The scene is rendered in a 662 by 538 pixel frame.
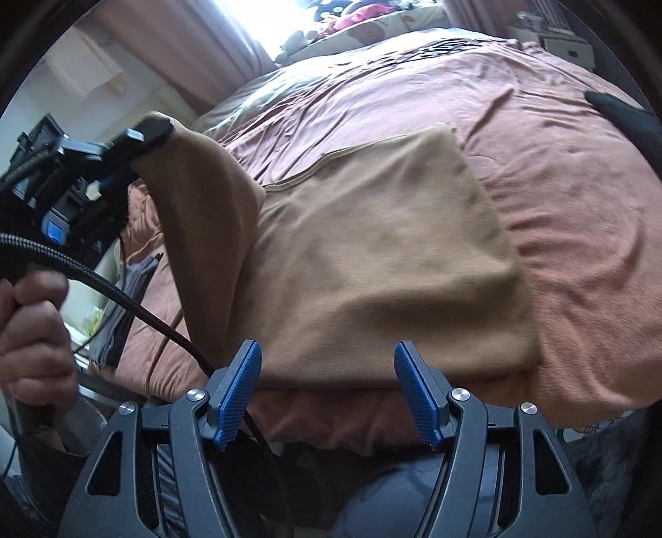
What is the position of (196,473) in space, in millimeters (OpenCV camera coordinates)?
(-33, 48, 45)

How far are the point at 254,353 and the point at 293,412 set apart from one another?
0.126 meters

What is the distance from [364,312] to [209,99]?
1.873m

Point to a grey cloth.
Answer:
[119, 325]

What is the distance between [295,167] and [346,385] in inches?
15.23

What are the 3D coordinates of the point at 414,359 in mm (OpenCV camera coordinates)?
(33, 31, 97)

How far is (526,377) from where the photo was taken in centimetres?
13.9

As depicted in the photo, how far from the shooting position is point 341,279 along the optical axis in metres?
0.237

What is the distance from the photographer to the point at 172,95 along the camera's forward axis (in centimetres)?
122.5

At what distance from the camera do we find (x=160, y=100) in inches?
45.95

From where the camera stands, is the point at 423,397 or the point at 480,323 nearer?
the point at 423,397

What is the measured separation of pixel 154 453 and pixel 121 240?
3.431 feet

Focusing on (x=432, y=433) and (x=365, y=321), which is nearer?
(x=432, y=433)

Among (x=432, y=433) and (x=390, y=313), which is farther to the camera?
(x=390, y=313)

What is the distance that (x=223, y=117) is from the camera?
1.077 m

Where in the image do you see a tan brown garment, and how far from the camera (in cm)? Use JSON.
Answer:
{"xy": [372, 256], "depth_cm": 23.7}

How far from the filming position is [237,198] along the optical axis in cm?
25.2

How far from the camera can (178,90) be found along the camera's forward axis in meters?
1.218

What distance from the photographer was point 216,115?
3.666 feet
